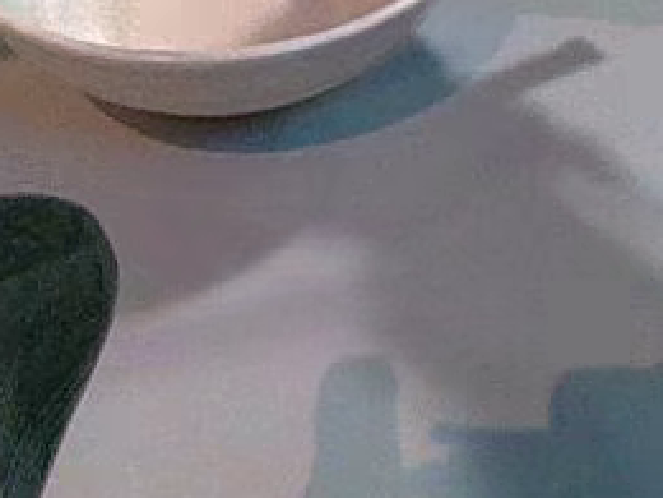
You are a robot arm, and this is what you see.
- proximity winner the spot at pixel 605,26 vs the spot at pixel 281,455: The spot at pixel 281,455.
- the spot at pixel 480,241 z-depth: 27 centimeters.
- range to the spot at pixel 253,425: 24 centimeters.
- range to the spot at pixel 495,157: 29 centimeters.
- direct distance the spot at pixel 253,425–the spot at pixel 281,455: 1 centimeter.
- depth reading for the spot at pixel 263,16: 33 centimeters.
